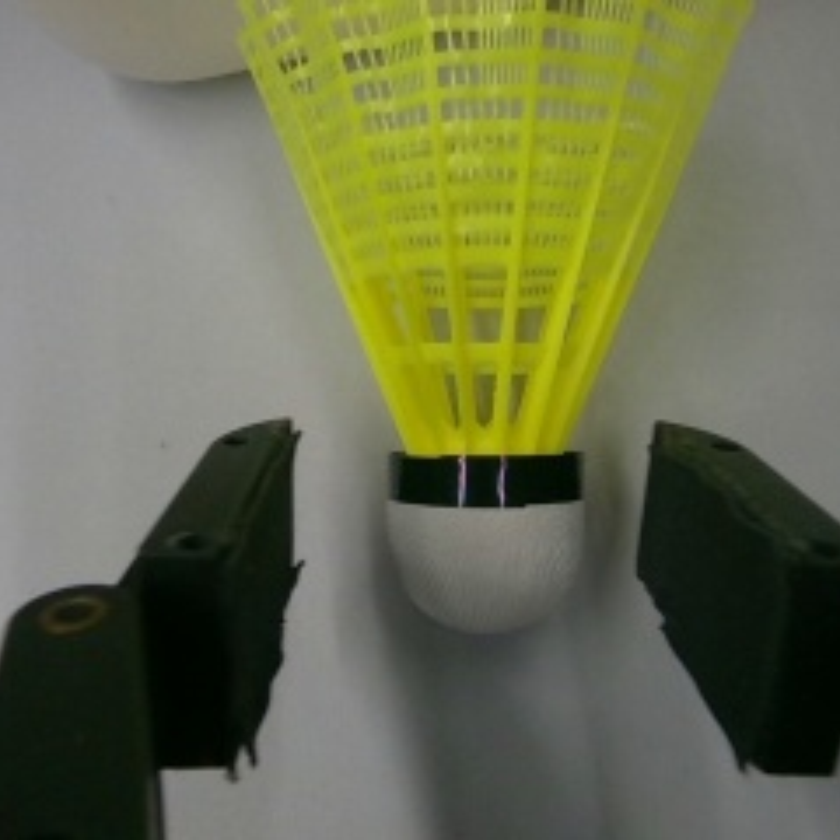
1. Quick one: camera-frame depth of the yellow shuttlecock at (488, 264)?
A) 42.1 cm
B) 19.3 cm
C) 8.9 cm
C
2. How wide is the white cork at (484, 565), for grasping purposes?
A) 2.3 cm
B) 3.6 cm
A
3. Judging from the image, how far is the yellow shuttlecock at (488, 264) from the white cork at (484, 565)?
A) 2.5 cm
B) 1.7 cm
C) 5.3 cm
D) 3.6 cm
D
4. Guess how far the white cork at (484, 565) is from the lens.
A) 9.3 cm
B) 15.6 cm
A
